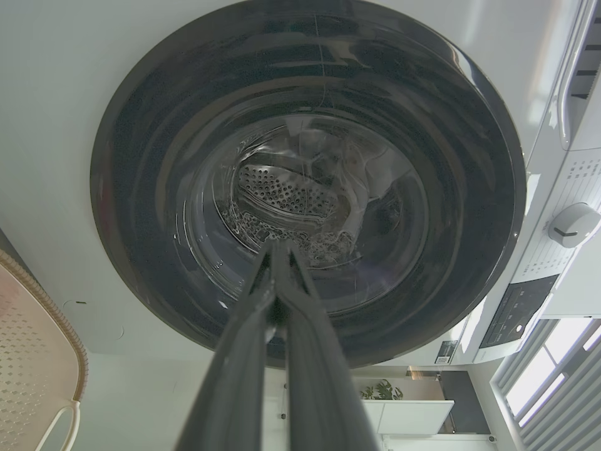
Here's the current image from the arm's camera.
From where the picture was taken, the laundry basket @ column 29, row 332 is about 36.6cm away.
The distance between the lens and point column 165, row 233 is 36.9cm.
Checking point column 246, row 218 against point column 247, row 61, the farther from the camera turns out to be point column 246, row 218.
